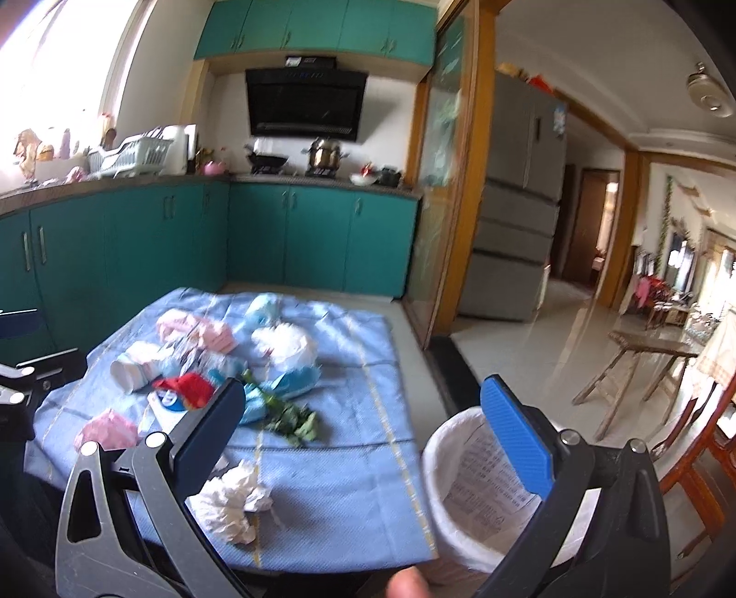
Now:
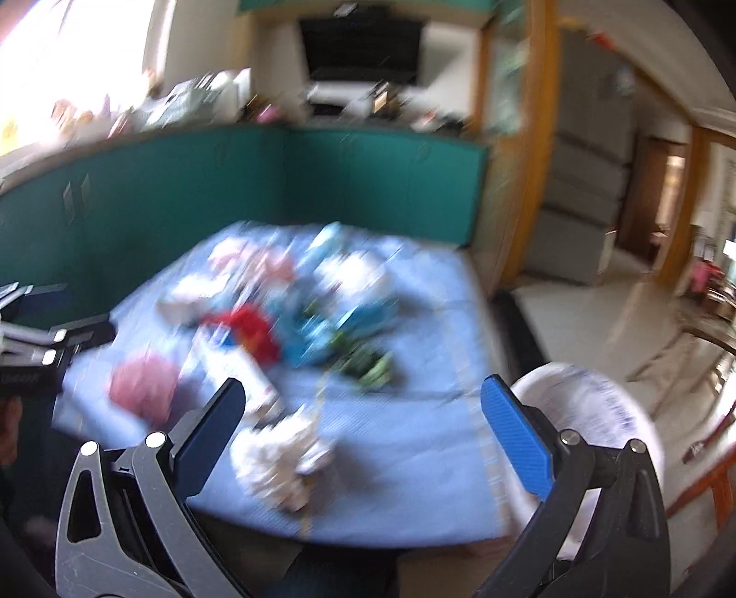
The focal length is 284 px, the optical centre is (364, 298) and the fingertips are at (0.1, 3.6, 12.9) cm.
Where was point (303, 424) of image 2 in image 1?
[245, 473]
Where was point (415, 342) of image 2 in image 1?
[340, 401]
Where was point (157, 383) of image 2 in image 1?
[121, 436]
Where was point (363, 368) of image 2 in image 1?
[293, 425]
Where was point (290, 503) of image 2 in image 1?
[242, 538]
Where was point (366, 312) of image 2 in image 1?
[296, 376]
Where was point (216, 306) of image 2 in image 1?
[166, 370]
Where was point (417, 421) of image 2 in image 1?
[345, 468]
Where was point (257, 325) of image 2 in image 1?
[202, 388]
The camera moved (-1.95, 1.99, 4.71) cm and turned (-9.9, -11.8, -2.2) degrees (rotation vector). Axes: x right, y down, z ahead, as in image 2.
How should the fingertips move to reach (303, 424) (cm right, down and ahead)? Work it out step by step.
Same point in image 1: (245, 473)
Lens distortion: too large to triangulate
Estimated depth ≈ 18.5 cm
Right of the camera ≈ -4.3 cm
Down from the camera ≈ 9.0 cm
Offset = (right, down, depth) − fingertips = (-4.3, 9.0, 18.5) − (0.1, 3.6, 12.9) = (-4.4, 5.4, 5.6) cm
Between the fingers? no
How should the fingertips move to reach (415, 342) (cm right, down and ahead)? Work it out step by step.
Same point in image 1: (340, 401)
Lens distortion: too large to triangulate
Estimated depth ≈ 33.1 cm
Right of the camera ≈ 6.1 cm
Down from the camera ≈ 5.3 cm
Offset = (right, down, depth) − fingertips = (6.1, 5.3, 33.1) − (0.1, 3.6, 12.9) = (6.0, 1.7, 20.2) cm
Between the fingers? no
